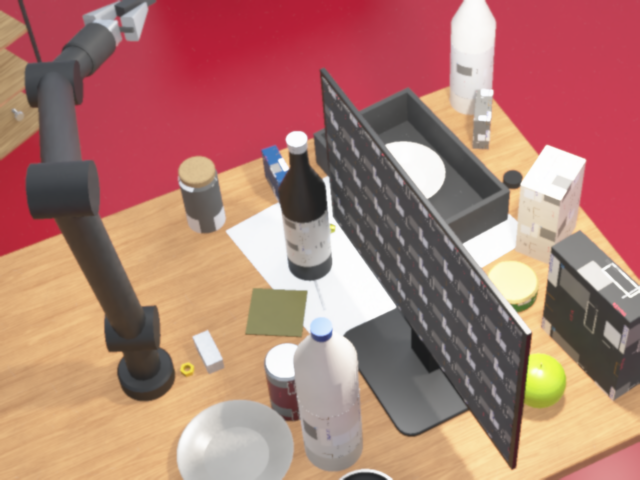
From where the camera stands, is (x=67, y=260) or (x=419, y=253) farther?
(x=67, y=260)

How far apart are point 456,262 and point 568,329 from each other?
1.287 feet

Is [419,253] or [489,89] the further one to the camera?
[489,89]

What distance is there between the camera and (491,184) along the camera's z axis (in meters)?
2.121

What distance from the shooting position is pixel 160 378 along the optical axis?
195.1 cm

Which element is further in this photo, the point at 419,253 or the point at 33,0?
the point at 33,0

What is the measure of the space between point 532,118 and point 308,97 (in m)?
0.591

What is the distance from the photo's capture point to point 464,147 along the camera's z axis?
215.9cm

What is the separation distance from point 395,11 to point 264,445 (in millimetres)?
1934

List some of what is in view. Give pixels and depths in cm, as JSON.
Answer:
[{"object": "jar", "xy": [201, 195], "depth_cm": 209.0}, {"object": "bottle", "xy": [328, 397], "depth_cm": 171.1}]

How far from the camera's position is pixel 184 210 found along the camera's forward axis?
221.0 cm

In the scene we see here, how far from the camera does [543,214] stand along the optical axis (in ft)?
6.564

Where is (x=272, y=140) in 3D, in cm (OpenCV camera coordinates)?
(-12.3, -25.7, 327.2)

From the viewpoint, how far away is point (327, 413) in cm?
174.2

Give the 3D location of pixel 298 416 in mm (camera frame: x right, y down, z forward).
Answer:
(-33, 267, 1915)

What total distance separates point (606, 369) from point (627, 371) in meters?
0.031

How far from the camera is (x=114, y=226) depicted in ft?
7.209

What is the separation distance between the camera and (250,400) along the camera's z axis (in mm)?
1957
